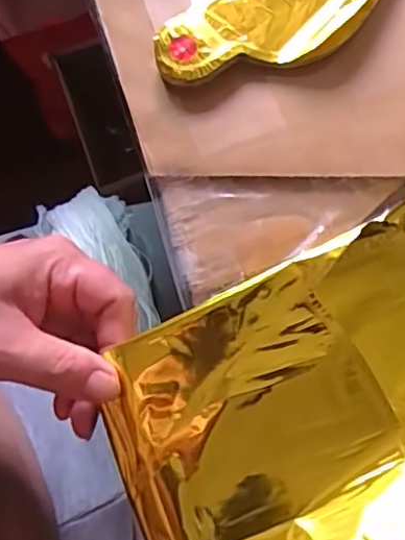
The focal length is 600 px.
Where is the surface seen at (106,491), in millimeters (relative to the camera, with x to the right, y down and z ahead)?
(-54, 128, 411)

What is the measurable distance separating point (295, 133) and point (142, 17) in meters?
0.123

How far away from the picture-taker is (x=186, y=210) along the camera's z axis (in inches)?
12.78

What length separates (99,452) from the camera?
42.0 centimetres

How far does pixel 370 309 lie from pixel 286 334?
1.74 inches

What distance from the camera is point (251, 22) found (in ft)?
1.108

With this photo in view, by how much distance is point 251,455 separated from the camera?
0.915ft

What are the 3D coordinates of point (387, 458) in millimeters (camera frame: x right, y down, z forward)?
(80, 78, 271)

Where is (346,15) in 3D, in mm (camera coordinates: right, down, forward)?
(81, -144, 315)

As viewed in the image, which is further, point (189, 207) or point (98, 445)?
point (98, 445)

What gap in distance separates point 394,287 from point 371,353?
0.112ft

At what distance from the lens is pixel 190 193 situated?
0.326 metres

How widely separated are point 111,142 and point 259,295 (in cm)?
80.4

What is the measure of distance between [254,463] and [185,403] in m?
0.039

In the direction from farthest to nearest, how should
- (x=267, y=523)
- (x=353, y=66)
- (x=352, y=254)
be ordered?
(x=353, y=66), (x=352, y=254), (x=267, y=523)

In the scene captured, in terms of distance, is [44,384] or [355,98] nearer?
[44,384]

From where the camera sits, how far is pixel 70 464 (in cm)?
40.3

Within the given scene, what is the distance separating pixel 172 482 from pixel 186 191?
0.137 m

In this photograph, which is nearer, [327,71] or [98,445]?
[327,71]

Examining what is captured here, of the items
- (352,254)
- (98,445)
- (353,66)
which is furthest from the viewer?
(98,445)

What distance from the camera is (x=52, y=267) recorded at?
0.970ft

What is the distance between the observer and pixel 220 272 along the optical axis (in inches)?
12.52

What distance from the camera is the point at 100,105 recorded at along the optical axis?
983 mm
